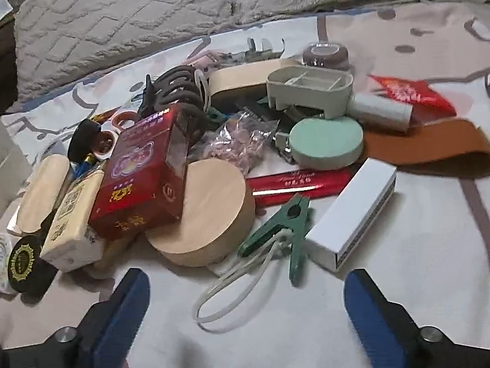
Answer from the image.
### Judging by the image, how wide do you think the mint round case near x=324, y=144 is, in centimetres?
The width of the mint round case near x=324, y=144 is 5 centimetres.

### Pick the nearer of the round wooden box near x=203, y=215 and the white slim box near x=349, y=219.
Comparing the round wooden box near x=203, y=215 and the white slim box near x=349, y=219, the smaller distance from the camera belongs to the white slim box.

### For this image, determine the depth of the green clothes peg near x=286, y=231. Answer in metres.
The estimated depth of the green clothes peg near x=286, y=231 from the camera is 0.15 metres.

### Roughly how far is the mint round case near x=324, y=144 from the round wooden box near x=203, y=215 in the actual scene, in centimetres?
The mint round case near x=324, y=144 and the round wooden box near x=203, y=215 sit about 8 centimetres from each other.

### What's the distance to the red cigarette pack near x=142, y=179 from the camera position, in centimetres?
From where the picture was taken, the red cigarette pack near x=142, y=179 is about 16 centimetres away.

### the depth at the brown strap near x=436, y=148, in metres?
The estimated depth of the brown strap near x=436, y=148 from the camera is 0.16 metres.

